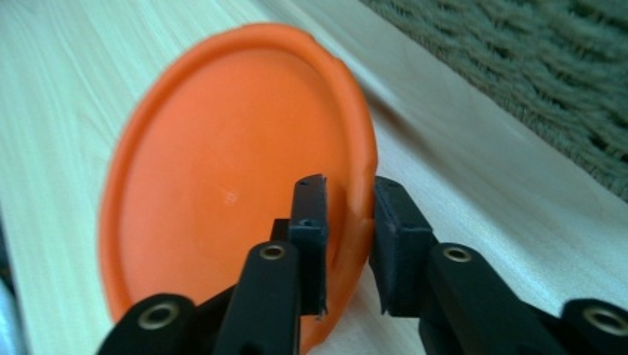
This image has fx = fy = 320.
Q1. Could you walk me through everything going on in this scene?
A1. A black two-fingered gripper is closed around the rim of a round orange object that looks like a plate or a flying disc. Behind it is a pale surface with a wood-like grain, and a coarse, woven greenish-grey material fills the upper right corner.

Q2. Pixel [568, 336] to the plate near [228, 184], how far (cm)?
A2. 12.2 cm.

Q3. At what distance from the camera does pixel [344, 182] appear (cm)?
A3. 10.0 cm.

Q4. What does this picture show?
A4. A black gripper pinches the edge of a round orange disc-like object above a pale, wood-grained surface.

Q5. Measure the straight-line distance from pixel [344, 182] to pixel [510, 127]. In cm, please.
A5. 8.8 cm.

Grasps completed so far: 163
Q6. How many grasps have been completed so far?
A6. 163 grasps

